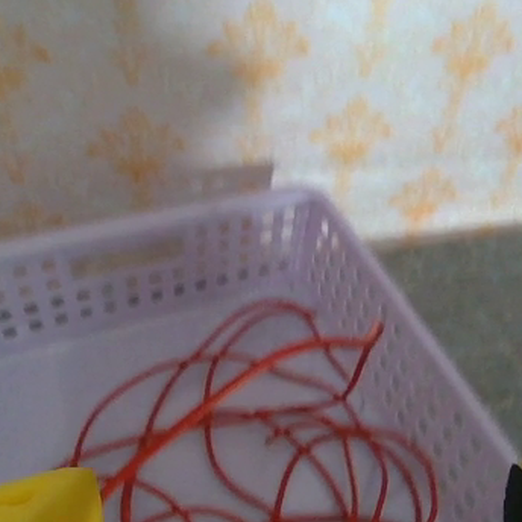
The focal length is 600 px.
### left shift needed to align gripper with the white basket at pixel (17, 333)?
Yes.

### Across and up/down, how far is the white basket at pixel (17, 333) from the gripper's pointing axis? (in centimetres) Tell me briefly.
You'd move 16.7 centimeters left and 11.3 centimeters down.

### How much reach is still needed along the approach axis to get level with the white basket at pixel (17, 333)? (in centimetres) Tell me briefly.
23.0 centimeters forward.

